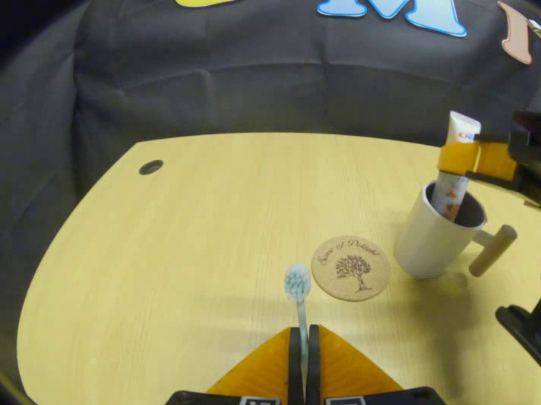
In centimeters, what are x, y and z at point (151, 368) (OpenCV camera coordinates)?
(-16.4, 22.7, 21.2)

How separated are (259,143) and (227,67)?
13.22 inches

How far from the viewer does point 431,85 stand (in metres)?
0.556

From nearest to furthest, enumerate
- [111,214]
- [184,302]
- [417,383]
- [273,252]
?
[417,383]
[184,302]
[273,252]
[111,214]

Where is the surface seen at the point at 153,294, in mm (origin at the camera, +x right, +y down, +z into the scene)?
(-175, 144, 301)

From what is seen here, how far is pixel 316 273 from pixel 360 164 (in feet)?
1.116

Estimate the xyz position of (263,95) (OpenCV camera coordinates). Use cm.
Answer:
(-3.4, -39.1, 71.1)

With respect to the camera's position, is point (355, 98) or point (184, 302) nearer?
point (184, 302)

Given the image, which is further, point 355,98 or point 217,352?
point 355,98

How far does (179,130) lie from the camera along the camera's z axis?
0.827 m

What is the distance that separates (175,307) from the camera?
285 mm

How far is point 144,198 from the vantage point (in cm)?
48.7

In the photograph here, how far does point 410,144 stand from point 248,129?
522mm

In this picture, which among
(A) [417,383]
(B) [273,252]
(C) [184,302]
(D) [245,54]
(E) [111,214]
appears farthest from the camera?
(D) [245,54]

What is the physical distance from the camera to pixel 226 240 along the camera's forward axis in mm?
374

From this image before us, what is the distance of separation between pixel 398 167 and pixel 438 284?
0.348 m

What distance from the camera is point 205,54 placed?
2.077 feet

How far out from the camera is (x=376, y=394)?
0.166ft

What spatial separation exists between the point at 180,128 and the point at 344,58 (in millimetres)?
611

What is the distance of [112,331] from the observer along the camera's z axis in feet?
0.823

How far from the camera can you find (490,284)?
24.3 centimetres

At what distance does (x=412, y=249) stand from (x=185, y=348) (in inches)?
12.89
